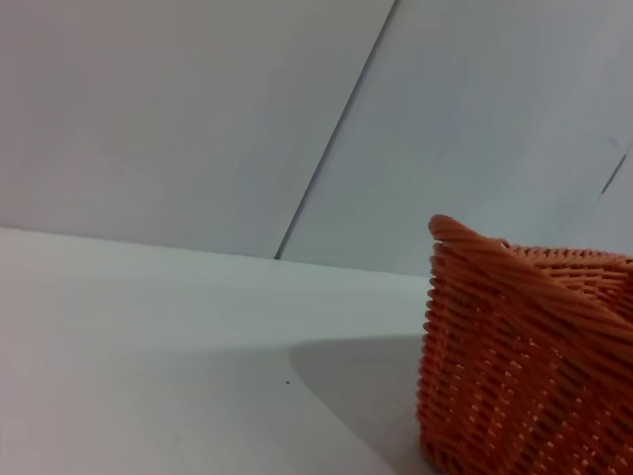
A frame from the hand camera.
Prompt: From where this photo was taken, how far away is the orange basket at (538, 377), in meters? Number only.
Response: 0.236

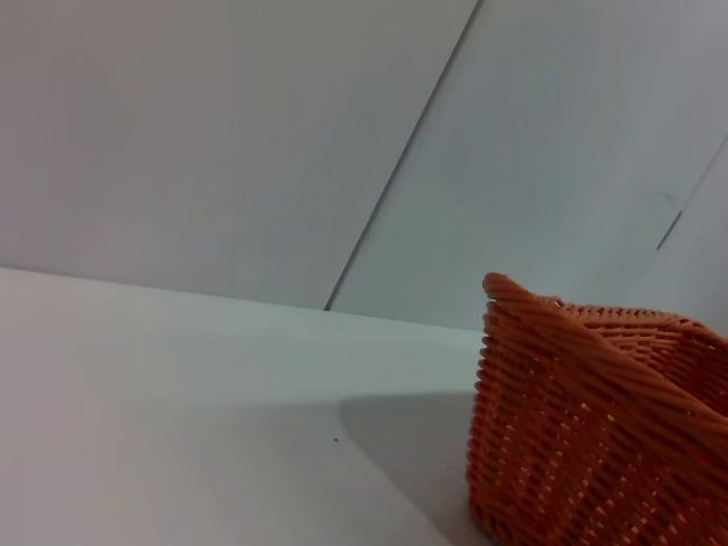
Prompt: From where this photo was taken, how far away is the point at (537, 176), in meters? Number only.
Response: 0.485

